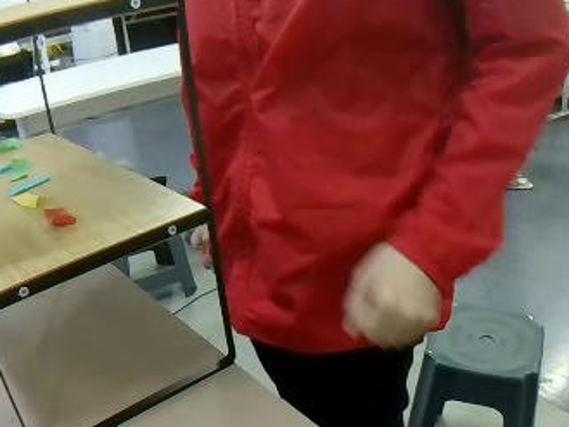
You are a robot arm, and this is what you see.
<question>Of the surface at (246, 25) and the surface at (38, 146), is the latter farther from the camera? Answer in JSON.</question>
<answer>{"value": true}</answer>
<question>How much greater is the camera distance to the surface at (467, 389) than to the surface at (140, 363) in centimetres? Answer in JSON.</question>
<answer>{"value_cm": 63.7}</answer>
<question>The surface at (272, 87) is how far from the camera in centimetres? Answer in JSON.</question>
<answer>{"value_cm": 59.8}</answer>
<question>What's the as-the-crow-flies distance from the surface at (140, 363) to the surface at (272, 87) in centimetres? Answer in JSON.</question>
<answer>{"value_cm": 30.1}</answer>
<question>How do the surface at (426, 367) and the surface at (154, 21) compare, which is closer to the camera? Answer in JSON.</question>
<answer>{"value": "surface at (426, 367)"}</answer>
